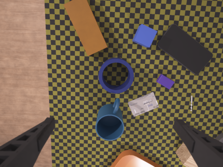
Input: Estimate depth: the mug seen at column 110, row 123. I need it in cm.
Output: Somewhere near 49.8 cm.
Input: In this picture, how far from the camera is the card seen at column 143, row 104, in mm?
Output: The card seen at column 143, row 104 sits about 487 mm away.
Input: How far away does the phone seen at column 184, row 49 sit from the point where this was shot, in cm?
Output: The depth is 44.1 cm.
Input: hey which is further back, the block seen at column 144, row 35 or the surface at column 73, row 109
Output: It would be the surface at column 73, row 109.
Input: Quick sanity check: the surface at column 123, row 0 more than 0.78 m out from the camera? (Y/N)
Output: N
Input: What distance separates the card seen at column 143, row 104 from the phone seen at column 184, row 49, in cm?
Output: Roughly 20.2 cm.
